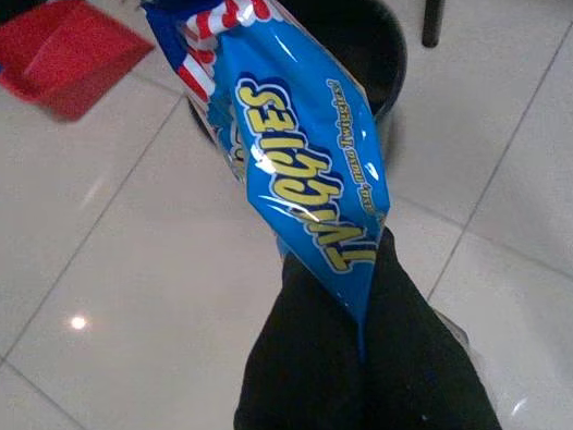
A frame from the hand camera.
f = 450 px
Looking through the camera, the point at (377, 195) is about eight centimetres away.
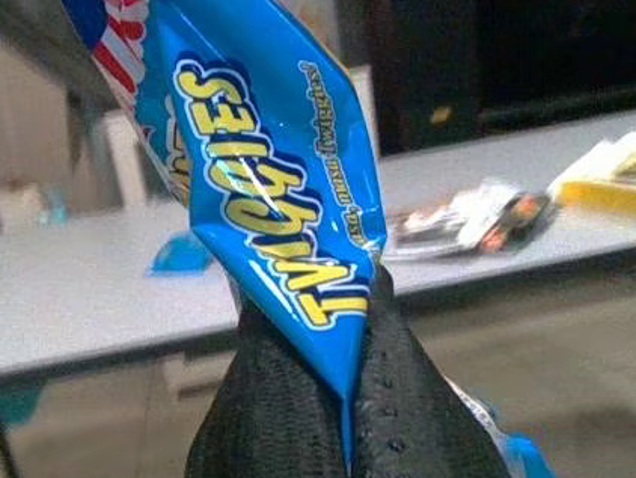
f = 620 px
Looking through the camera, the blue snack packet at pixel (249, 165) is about nine centimetres away.
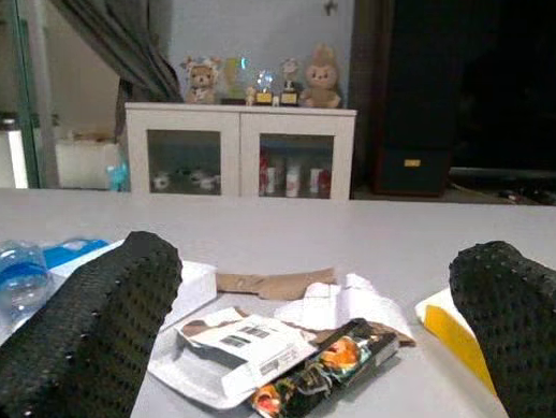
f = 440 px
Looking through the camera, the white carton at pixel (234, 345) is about thirty-three centimetres away.
